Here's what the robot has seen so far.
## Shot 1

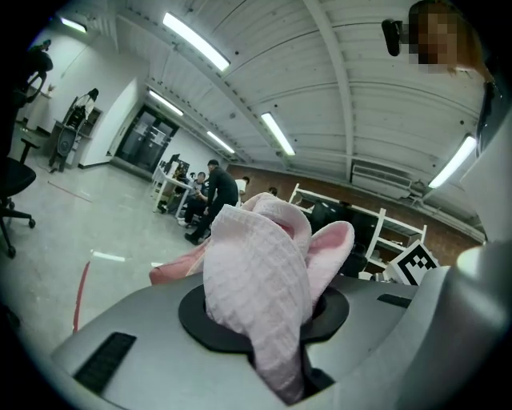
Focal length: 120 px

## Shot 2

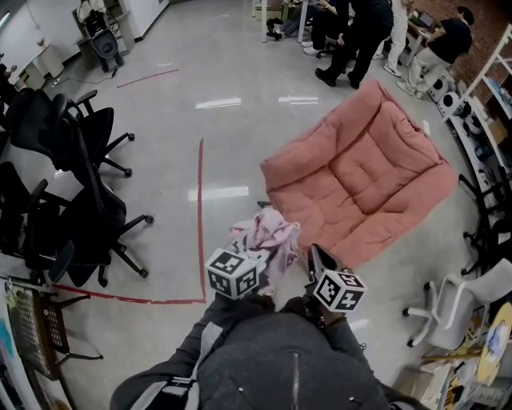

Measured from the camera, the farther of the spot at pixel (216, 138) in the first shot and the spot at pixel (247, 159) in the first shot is the spot at pixel (247, 159) in the first shot.
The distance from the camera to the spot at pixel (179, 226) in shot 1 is 205 centimetres.
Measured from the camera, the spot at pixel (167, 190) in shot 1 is 269 centimetres away.
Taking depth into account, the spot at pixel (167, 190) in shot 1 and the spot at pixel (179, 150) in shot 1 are 216 centimetres apart.
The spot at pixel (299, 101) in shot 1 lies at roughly 164 centimetres from the camera.
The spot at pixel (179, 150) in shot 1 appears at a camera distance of 390 centimetres.
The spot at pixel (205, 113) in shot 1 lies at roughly 307 centimetres from the camera.
